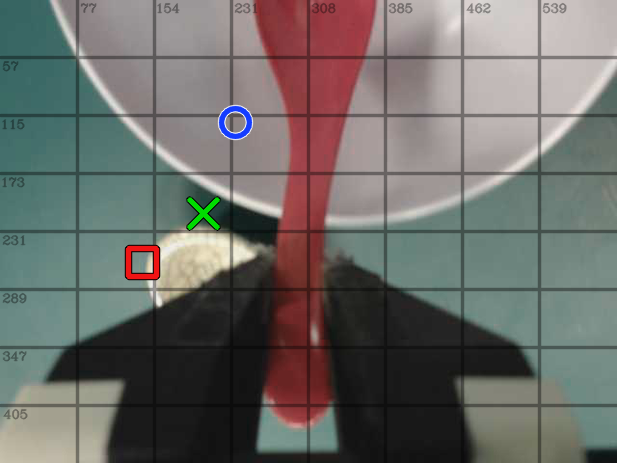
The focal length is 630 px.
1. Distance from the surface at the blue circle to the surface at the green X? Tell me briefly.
Looks like 82 mm.
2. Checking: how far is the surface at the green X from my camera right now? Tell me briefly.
Approximately 278 mm.
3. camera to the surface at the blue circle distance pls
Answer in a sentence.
It's roughly 203 mm from the lens.
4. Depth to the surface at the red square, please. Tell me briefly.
301 mm, roughly.
